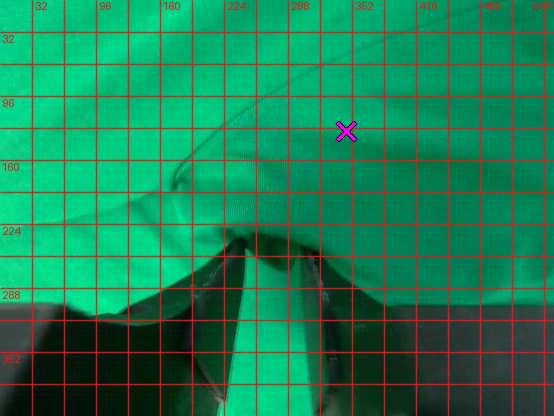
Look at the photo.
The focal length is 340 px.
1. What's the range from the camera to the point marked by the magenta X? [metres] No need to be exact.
Approx. 0.13 metres
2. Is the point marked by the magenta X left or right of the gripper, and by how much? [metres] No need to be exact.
0.03 metres right
